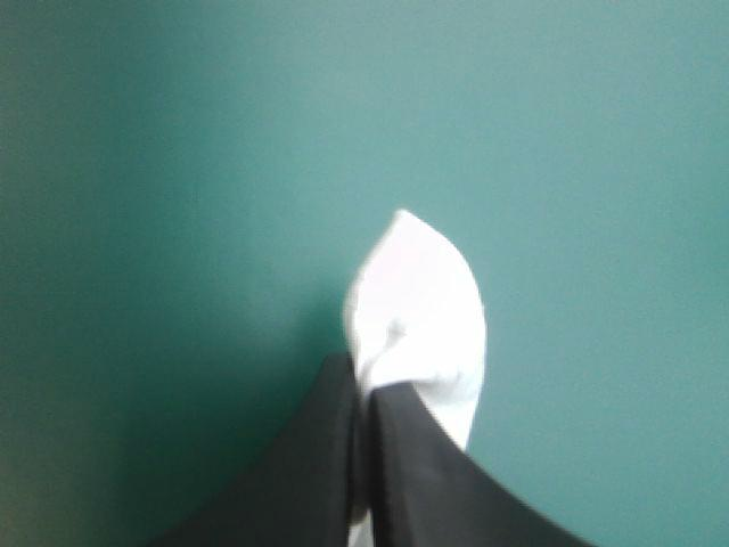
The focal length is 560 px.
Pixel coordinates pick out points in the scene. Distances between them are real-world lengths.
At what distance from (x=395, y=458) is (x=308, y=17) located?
0.510 ft

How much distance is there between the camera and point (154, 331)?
15.7cm

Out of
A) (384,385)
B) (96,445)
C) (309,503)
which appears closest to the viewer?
(309,503)

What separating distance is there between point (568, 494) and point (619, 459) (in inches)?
0.78

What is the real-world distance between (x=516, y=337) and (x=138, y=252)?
11.5 centimetres

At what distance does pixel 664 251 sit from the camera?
7.57 inches

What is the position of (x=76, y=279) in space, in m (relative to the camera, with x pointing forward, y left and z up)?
(0.156, 0.078, -0.009)

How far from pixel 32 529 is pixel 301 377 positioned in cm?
7.5

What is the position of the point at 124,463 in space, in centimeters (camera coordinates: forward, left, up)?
(14.9, 6.1, -5.7)

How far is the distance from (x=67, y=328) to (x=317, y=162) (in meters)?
0.08

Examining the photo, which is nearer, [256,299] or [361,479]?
[361,479]

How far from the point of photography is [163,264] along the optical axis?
6.33 inches

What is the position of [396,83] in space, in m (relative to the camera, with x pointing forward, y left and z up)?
(0.188, -0.012, 0.054)

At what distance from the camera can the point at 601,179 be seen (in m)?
0.20

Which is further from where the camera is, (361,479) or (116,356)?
(116,356)

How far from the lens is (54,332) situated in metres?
0.15

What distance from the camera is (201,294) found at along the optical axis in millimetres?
161

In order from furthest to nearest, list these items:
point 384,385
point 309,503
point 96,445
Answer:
point 96,445 > point 384,385 > point 309,503

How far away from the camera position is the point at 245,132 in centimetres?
17.3

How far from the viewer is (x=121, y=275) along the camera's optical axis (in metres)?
0.16

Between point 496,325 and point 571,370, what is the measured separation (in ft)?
0.09

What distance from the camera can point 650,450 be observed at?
0.577 ft
